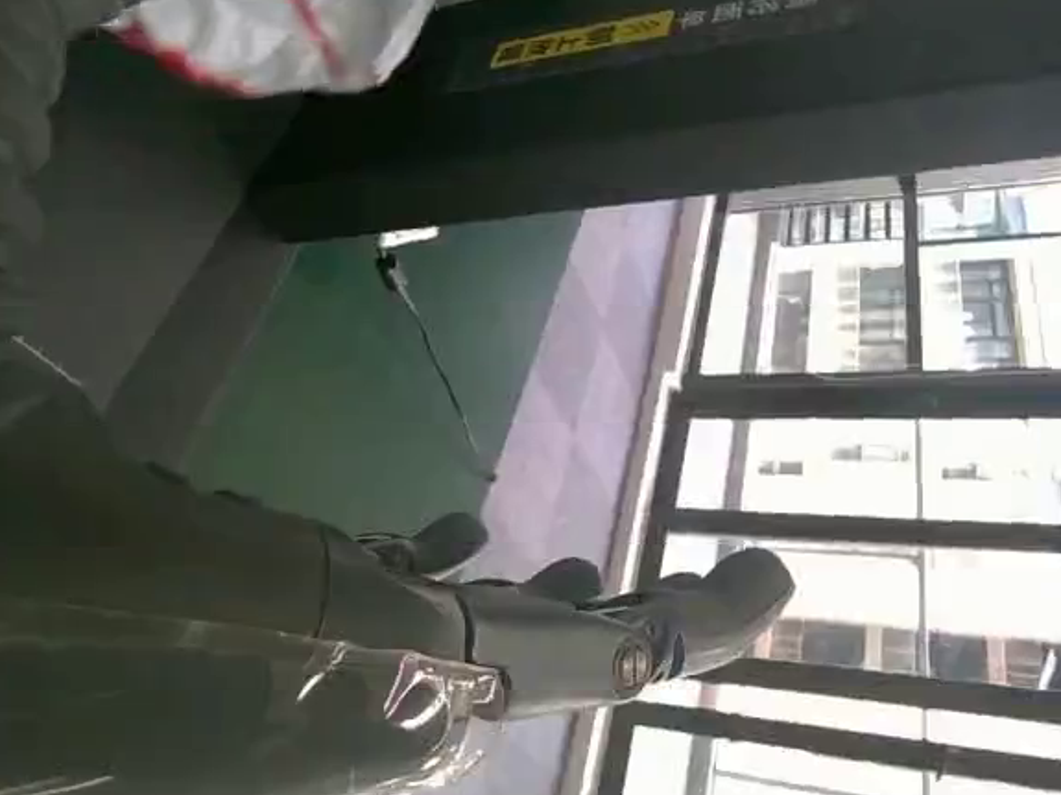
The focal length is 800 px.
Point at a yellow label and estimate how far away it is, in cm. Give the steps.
Position in the image: (639, 28)
Opposite edges: (492, 57), (673, 22)
Span in pixels = sqrt((673 - 492)^2 + (57 - 22)^2) = 184 px
Actual span ≈ 9.4 cm
Depth = focal length * actual span / span in pixels = 800 * 9.4 / 184 = 40.9 cm
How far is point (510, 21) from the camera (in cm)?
42.1
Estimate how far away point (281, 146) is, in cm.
42.3
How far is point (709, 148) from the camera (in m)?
0.33
